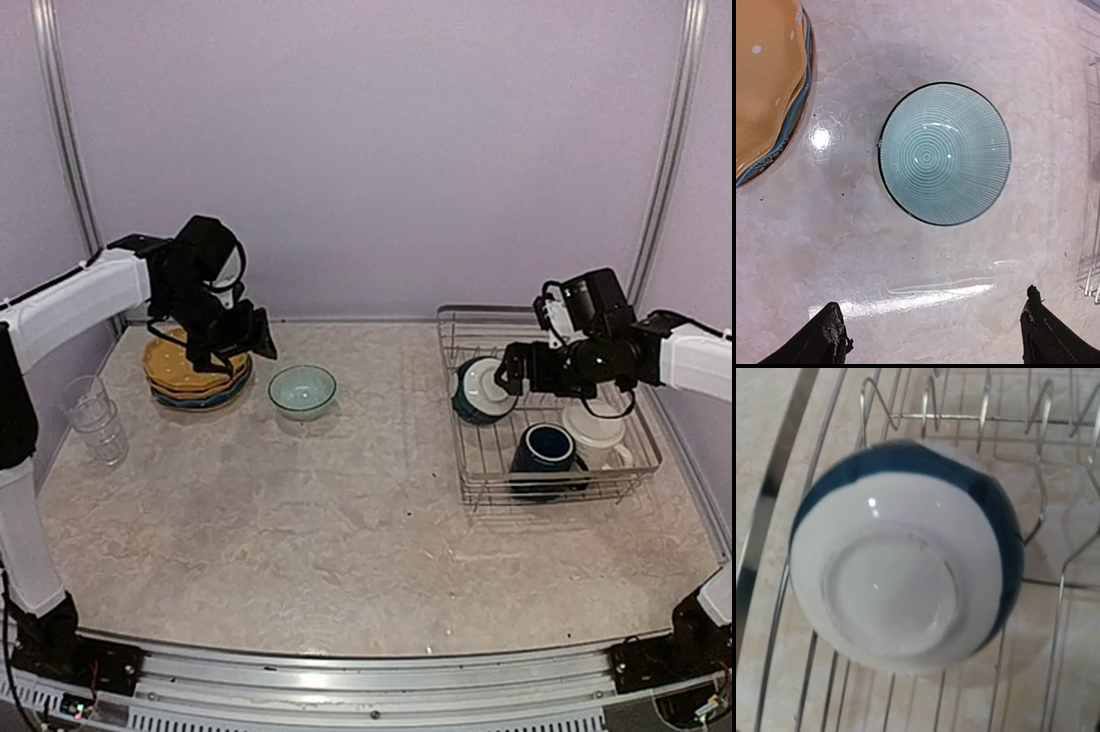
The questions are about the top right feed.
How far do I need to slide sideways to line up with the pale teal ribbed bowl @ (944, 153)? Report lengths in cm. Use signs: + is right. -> 1.6
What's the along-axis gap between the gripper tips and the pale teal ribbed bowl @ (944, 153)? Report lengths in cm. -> 18.6
